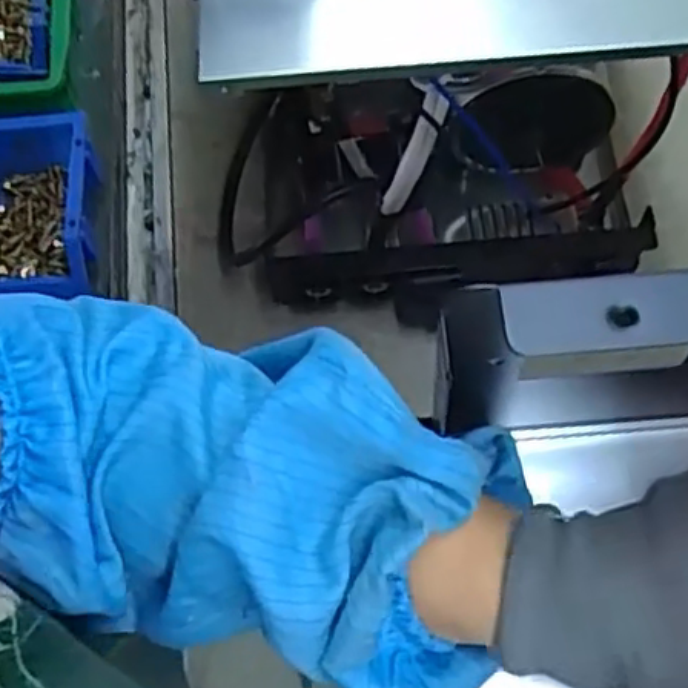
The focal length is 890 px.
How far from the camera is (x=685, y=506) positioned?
0.903 feet

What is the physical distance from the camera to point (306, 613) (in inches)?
11.45

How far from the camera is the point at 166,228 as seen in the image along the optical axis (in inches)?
31.15

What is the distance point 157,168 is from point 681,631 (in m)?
0.659

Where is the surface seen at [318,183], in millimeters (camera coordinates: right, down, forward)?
(-20, -125, 684)

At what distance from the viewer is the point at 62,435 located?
30.3 centimetres

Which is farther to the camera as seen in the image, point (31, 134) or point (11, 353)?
point (31, 134)

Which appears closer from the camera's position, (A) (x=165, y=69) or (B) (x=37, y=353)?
(B) (x=37, y=353)

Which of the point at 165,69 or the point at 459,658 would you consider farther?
the point at 165,69

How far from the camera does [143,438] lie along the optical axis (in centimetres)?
31.9

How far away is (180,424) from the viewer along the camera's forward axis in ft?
1.044

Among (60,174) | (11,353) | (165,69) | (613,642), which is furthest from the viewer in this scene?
(165,69)

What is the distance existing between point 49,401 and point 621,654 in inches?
7.71

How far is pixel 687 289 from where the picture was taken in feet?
0.722

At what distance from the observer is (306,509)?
0.987 ft

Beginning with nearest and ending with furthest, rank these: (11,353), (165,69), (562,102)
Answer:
(11,353) → (562,102) → (165,69)

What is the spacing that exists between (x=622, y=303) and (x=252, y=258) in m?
0.483

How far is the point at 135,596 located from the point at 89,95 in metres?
0.573

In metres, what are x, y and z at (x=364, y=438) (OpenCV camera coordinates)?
(0.006, 0.030, 0.289)

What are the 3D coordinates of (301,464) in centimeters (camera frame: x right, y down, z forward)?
(-1.4, 3.9, 29.8)

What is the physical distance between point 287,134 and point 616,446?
456mm

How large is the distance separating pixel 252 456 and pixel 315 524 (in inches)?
1.25

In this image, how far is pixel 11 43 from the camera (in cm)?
74.4
